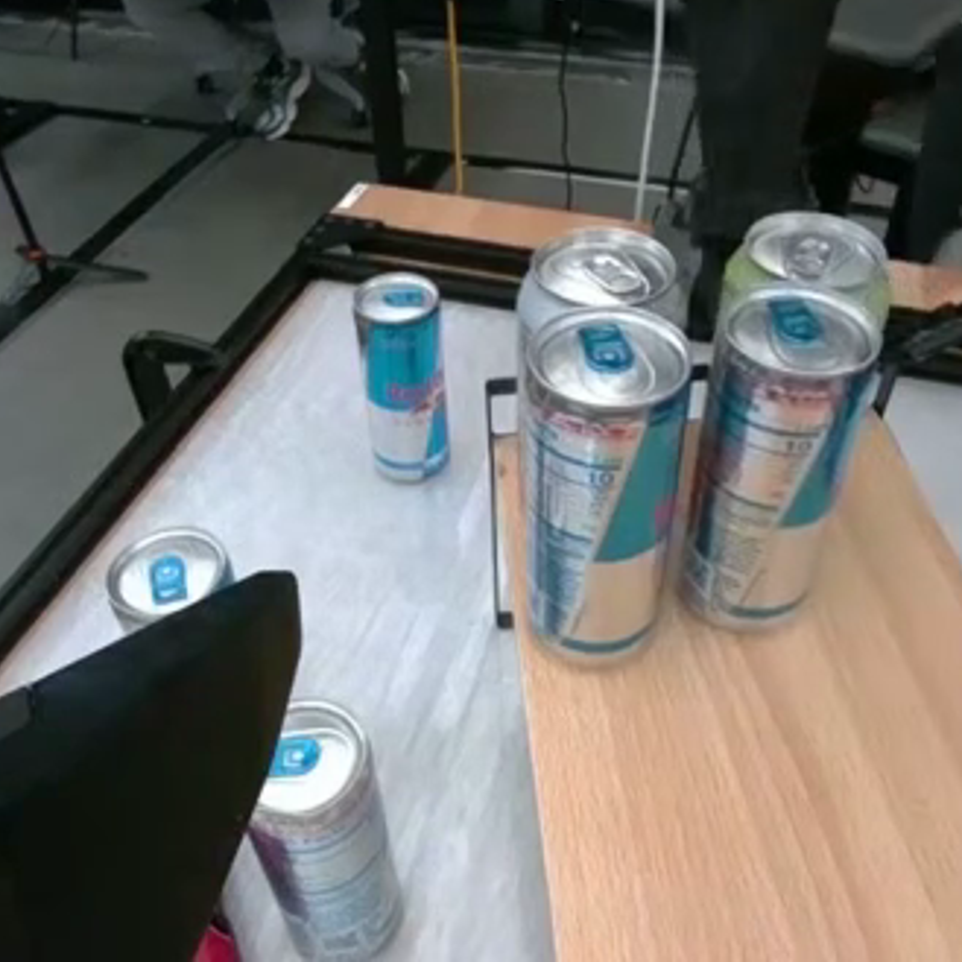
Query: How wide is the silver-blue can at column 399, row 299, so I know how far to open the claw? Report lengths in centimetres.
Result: 4.7 cm
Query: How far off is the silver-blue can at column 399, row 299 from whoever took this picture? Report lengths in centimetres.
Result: 57.6 cm
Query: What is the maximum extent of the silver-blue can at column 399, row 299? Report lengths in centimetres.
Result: 13.9 cm
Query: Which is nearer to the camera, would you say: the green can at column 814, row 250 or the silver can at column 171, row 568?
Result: the green can
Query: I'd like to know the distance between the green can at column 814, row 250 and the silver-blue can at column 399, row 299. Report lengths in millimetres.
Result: 300 mm
